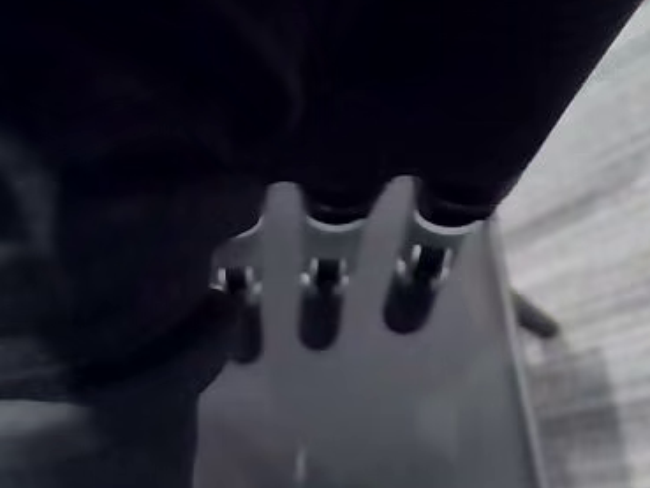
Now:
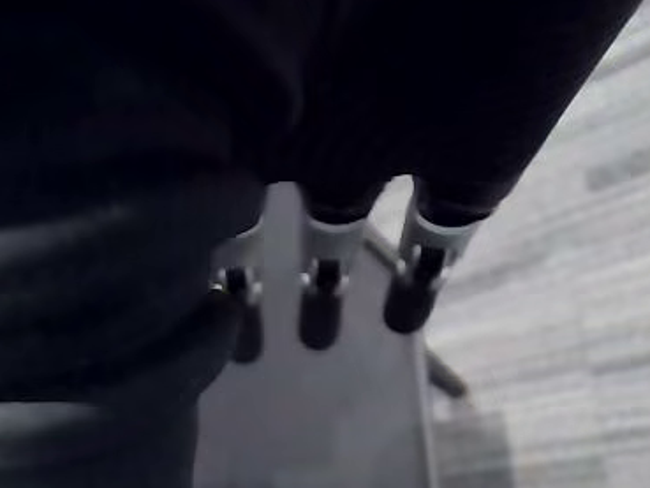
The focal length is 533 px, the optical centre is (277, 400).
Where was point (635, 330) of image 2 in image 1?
out of view
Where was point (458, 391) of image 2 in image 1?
[550, 331]
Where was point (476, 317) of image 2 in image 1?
[563, 253]
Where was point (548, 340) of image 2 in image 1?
[646, 267]
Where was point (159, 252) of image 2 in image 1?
on the gripper
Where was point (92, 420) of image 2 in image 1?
on the gripper
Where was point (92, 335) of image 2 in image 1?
on the gripper
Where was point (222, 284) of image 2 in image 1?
on the gripper
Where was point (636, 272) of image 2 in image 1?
out of view
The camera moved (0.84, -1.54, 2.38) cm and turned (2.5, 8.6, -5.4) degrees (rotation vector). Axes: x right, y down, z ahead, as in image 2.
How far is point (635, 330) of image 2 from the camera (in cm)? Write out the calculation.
In image 1: out of view, so can't triangulate
Depth by eye ~ 55.8 cm
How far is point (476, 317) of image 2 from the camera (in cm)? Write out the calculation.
In image 1: (563, 253)
Lens distortion: small
With the camera's turn undone = (563, 253) rotated by (-2.5, -8.6, 5.4) degrees = (475, 308)
Shift in y = 308 - 317 = -9 px, too small to triangulate
Depth by eye ~ 66.8 cm
